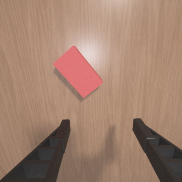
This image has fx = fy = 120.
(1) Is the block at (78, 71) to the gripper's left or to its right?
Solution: left
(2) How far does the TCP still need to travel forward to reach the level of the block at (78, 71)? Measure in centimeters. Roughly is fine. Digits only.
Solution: 4
